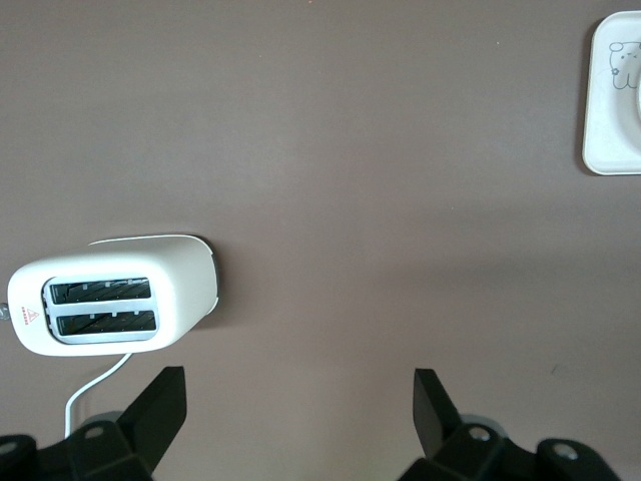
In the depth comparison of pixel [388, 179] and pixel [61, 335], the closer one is pixel [61, 335].
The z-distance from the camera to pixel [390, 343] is 62 cm.
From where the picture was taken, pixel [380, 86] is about 57 cm away.
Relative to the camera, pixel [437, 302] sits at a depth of 61 cm.
